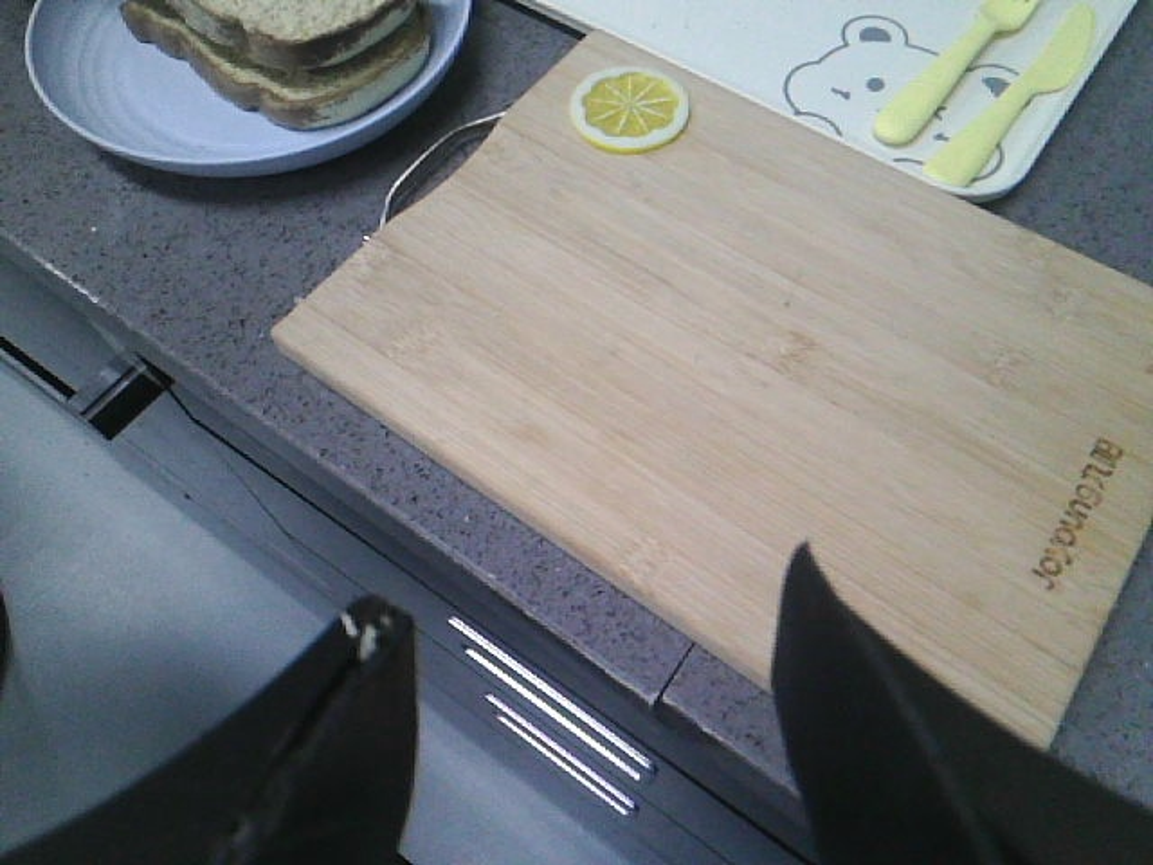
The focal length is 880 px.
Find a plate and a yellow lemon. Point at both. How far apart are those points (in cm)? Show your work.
Plate: at (134, 100), depth ≈ 46.8 cm
Yellow lemon: at (631, 109), depth ≈ 43.4 cm
Gap in the image plane ≈ 25.8 cm
Depth gap = 46.8 − 43.4 = 3.4 cm
Straight-line distance = √(gap in the image plane² + depth gap²) = √(25.8² + 3.4²) = 26.0 cm
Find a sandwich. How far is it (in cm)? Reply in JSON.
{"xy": [310, 63], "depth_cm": 42.9}
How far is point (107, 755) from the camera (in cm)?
110.5
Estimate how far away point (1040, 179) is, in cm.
43.4
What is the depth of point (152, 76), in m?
0.477
